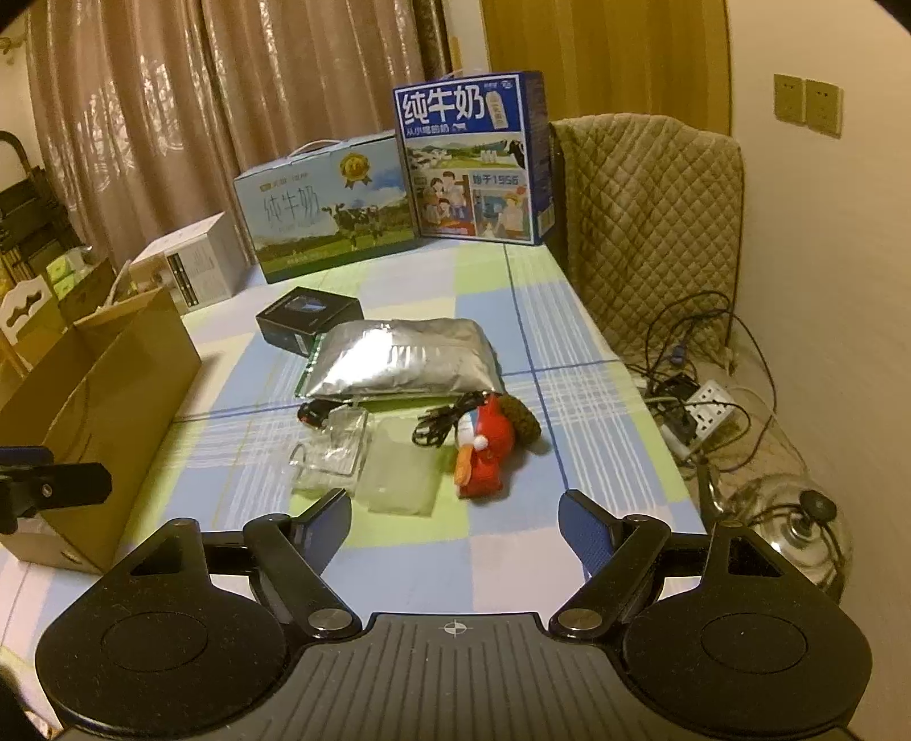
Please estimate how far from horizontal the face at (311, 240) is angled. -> 89 degrees
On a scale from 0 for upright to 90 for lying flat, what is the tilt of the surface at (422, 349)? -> 62 degrees
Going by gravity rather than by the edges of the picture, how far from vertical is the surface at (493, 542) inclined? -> 90 degrees
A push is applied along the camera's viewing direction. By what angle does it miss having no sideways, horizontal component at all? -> 52 degrees
